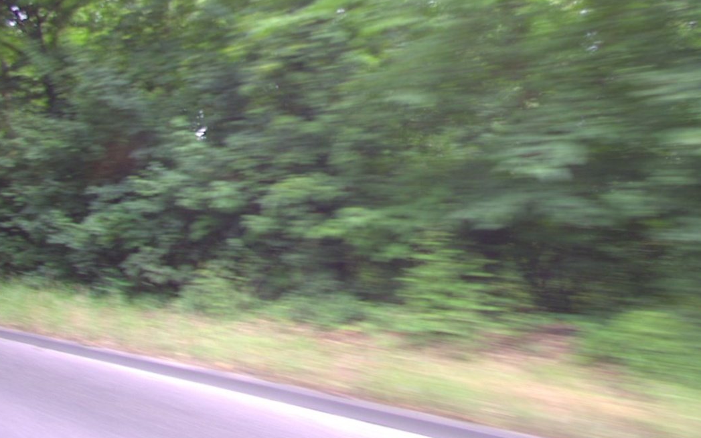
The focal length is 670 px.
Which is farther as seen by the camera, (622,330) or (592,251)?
(592,251)

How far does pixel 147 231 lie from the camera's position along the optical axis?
1105cm

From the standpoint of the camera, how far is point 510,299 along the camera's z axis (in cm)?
802

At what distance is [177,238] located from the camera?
10.2m

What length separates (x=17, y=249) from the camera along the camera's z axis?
41.1 feet

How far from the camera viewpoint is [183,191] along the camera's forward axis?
393 inches

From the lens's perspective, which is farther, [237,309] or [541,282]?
[237,309]

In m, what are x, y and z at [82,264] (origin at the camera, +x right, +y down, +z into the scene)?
(-4.54, 0.75, 11.11)

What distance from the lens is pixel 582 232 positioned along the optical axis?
23.4ft

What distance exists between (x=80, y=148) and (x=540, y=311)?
738 cm

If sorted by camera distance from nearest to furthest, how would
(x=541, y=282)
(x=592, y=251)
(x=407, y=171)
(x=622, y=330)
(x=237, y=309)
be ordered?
1. (x=622, y=330)
2. (x=592, y=251)
3. (x=541, y=282)
4. (x=237, y=309)
5. (x=407, y=171)

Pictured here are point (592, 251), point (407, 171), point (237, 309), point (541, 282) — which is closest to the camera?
point (592, 251)

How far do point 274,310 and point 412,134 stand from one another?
3798mm

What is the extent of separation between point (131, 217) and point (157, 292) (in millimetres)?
1245

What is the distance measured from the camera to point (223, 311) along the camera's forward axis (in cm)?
875

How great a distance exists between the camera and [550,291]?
26.6 feet

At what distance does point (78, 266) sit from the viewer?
11.7 metres

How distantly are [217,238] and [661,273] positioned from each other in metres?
6.14

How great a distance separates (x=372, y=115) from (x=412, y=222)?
5.23ft

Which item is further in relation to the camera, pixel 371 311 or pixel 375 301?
pixel 375 301

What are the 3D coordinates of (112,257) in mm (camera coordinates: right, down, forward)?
(-4171, 654, 11528)

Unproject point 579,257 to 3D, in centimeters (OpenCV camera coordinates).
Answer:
(237, 39, 702)

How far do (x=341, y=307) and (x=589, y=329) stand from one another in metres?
2.83
